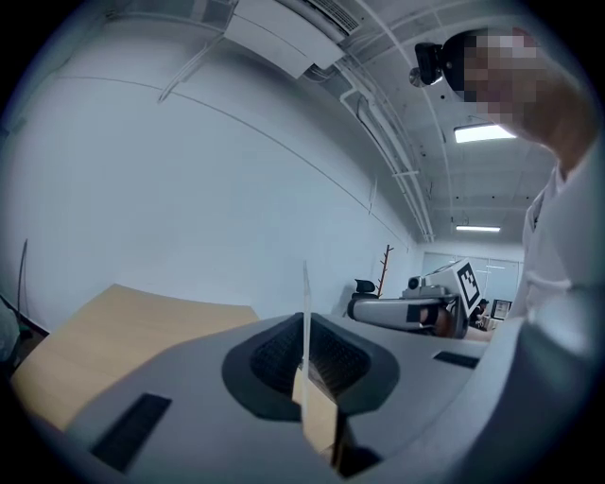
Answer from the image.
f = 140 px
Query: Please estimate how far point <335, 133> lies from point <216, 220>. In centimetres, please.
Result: 159.7
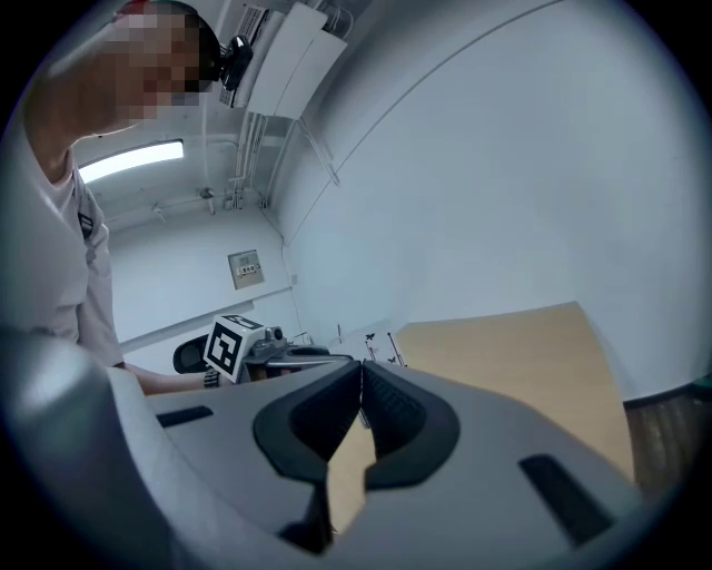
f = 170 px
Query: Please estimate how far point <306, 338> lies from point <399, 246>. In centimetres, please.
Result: 223.3
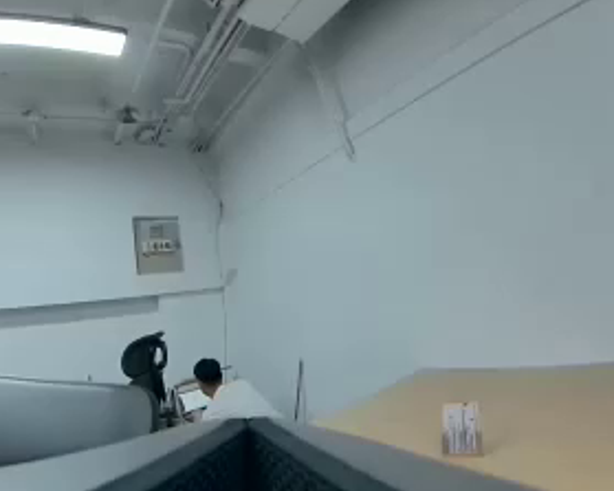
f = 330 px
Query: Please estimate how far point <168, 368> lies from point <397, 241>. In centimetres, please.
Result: 219.7
